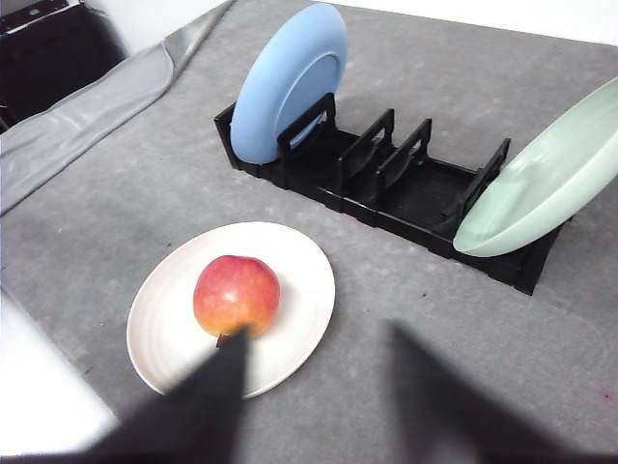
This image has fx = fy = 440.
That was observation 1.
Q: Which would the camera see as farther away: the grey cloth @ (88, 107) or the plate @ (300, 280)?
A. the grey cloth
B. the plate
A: A
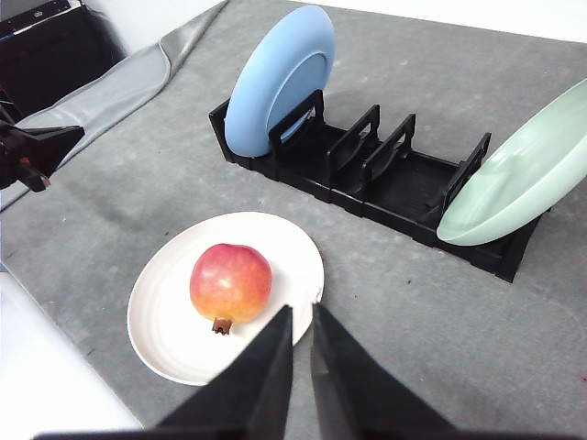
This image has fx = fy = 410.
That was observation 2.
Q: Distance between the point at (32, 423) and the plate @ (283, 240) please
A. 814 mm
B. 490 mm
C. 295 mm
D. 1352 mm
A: C
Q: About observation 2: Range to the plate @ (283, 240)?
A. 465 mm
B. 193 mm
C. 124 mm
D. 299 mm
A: A
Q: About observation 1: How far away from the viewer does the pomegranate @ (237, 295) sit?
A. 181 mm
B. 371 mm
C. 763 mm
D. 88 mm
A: B
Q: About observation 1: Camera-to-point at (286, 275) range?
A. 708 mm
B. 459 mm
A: B
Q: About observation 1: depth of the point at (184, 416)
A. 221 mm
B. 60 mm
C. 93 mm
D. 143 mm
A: C
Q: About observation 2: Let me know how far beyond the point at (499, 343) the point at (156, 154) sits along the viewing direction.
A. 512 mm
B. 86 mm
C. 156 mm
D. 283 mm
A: D
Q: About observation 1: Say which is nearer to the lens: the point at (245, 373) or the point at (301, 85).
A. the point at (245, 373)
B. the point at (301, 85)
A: A
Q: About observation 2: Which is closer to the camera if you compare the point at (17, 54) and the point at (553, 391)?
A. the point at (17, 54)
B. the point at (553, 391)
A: B
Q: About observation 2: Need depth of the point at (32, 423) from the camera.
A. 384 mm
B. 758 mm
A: A
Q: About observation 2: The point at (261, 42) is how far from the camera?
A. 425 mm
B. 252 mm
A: A
